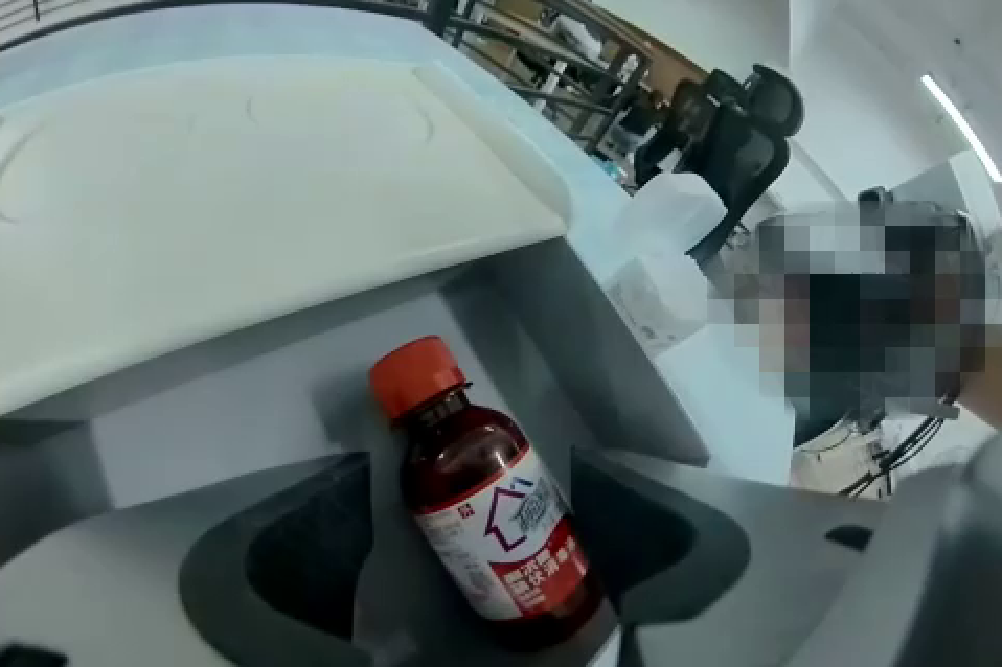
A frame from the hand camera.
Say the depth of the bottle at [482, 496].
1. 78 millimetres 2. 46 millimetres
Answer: 1
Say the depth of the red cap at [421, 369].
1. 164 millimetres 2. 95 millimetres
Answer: 2
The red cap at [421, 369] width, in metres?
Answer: 0.019 metres
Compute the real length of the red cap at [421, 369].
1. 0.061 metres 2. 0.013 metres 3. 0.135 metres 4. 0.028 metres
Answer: 4
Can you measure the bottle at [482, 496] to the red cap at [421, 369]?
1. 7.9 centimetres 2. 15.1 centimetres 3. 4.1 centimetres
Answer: 3
